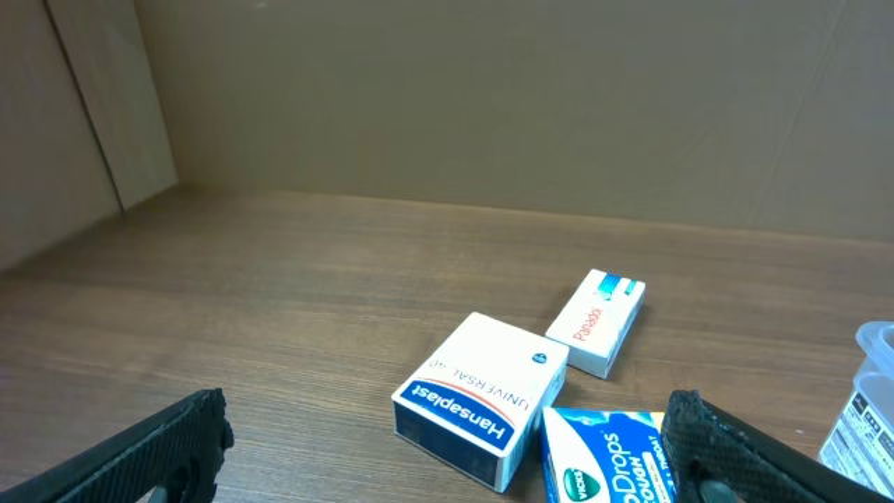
Operator: Please find the distance between the container located at (x=858, y=447) and the gripper's fingertips.
Robot: About 252 mm.
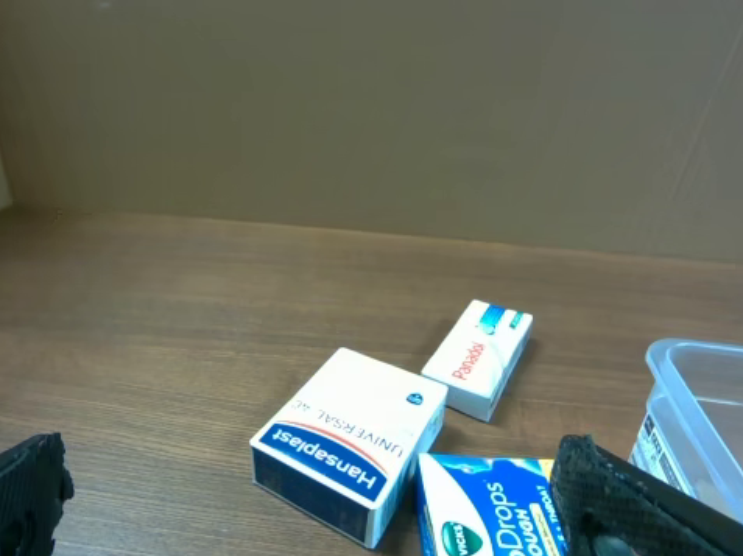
Operator: Please find the distance between the container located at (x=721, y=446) and the gripper's fingertips.
Robot: About 186 mm.
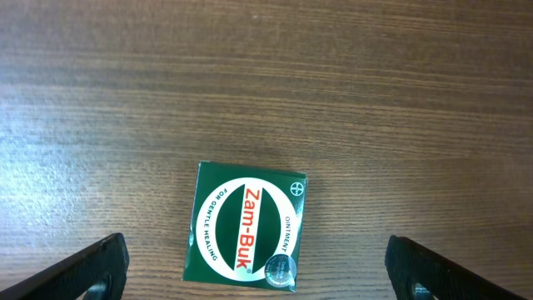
Operator: Please find the distance between the green box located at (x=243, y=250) and the gripper's fingertips.
Robot: About 51 mm.
